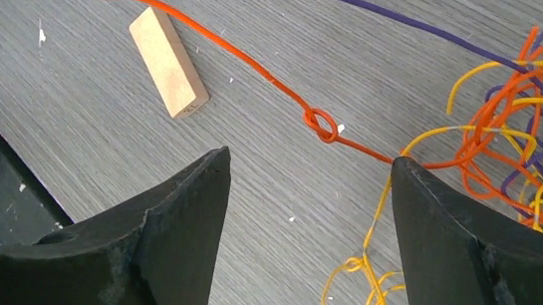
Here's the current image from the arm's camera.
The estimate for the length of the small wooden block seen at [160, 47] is 3 in.
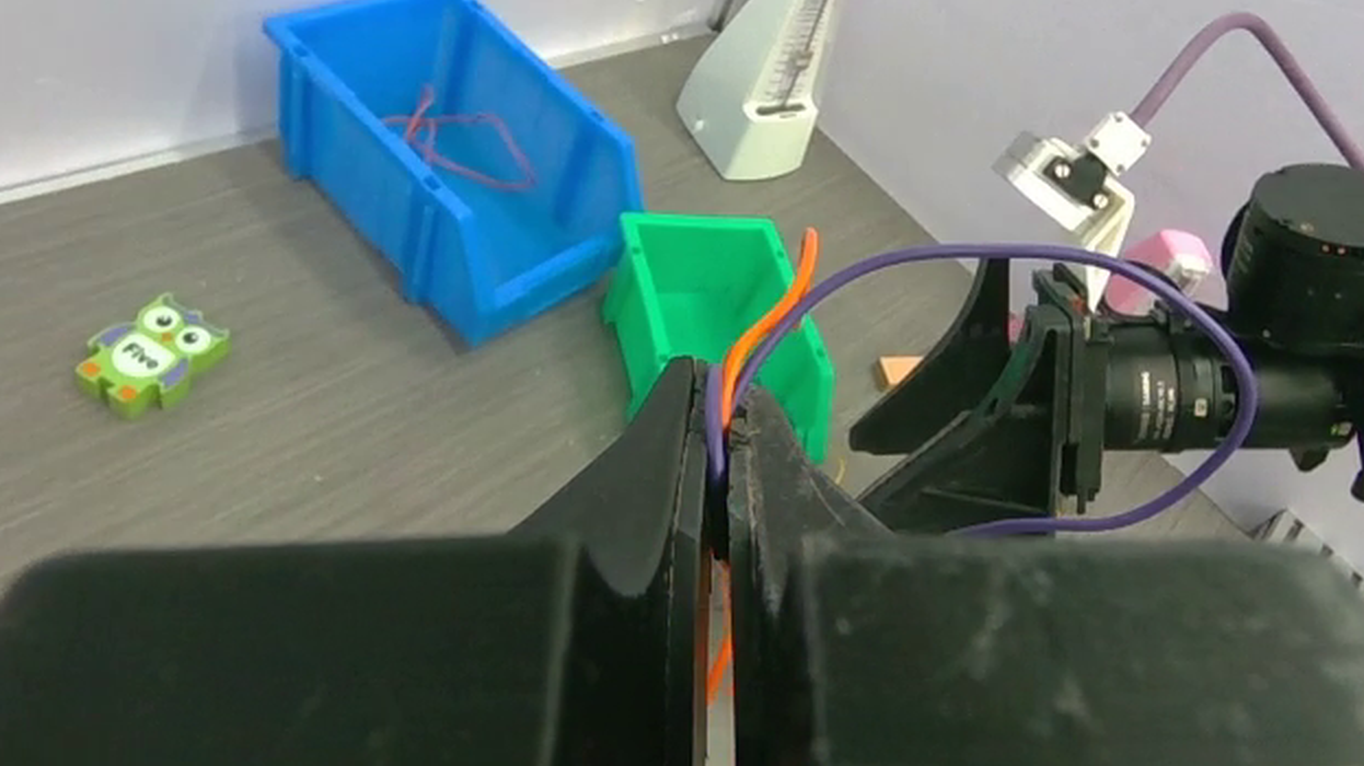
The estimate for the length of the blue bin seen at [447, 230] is 10 in.
